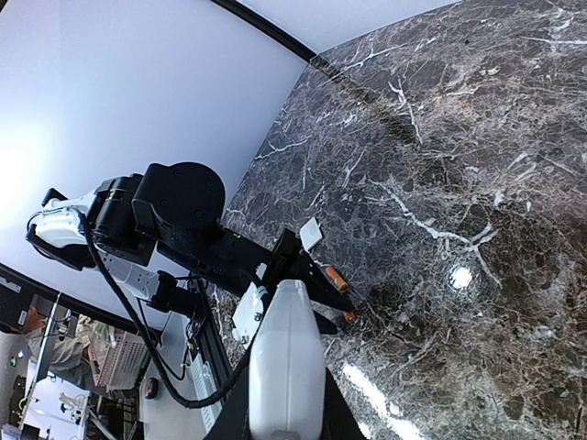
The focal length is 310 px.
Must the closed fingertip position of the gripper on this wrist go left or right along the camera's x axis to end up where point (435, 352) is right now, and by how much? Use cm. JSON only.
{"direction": "right", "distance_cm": 12.3}

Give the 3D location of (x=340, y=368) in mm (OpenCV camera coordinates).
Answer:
(58, 155, 301)

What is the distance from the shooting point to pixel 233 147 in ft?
2.893

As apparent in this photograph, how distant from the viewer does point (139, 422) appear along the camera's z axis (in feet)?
2.453

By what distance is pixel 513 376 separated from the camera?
0.160 m

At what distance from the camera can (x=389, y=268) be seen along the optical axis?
30.9 centimetres

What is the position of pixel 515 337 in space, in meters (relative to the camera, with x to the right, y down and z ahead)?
(0.165, 0.084, 0.173)

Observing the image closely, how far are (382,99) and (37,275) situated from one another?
100.6 centimetres

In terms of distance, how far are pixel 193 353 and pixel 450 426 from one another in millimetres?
579

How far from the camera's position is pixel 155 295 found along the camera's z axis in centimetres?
64.0

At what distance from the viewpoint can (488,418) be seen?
0.160 metres

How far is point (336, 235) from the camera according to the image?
0.409m

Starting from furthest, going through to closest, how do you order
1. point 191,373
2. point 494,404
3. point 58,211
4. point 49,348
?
point 49,348, point 191,373, point 58,211, point 494,404

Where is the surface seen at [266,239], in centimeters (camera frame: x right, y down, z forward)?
(-3.4, 3.5, 58.0)

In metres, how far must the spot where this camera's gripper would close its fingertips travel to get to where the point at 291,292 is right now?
0.029

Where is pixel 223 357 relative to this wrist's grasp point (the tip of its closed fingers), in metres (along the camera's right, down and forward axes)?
(-0.111, 0.194, 0.429)

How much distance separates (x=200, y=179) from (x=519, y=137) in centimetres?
28.4

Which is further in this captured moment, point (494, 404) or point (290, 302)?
point (494, 404)

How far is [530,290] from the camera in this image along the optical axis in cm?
17.7

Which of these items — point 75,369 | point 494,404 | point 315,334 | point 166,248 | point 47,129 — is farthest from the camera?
point 75,369

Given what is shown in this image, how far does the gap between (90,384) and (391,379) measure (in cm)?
129.9

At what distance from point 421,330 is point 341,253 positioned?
15.8cm

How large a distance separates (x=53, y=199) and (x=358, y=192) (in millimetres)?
444

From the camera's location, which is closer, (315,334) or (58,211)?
(315,334)

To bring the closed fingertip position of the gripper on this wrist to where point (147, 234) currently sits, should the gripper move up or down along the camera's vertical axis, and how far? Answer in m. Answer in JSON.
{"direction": "up", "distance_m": 0.040}

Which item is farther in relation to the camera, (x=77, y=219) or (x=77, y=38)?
(x=77, y=38)

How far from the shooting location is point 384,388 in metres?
0.247
